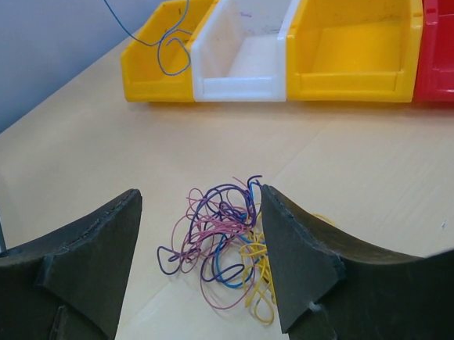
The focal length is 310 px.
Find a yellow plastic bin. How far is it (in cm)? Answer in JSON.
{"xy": [353, 41], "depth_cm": 39.7}
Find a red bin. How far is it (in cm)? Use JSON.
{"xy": [438, 73], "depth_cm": 26.8}
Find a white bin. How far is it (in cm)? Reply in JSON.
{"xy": [238, 51], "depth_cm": 47.3}
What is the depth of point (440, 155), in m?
0.269
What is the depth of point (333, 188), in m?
0.286
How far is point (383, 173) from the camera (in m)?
0.277
